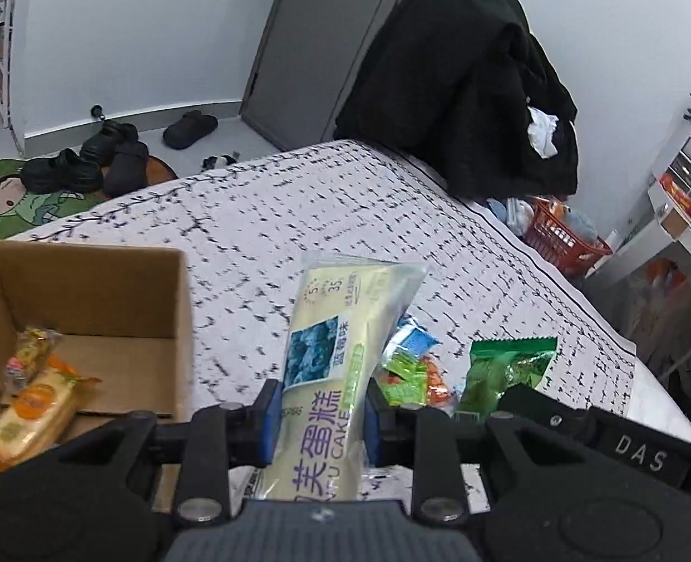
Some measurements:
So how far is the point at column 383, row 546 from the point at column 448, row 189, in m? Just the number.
0.645
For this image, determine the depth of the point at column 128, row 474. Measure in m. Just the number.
0.064
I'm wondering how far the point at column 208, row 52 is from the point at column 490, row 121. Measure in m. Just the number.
1.128
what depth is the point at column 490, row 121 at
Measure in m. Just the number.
0.622
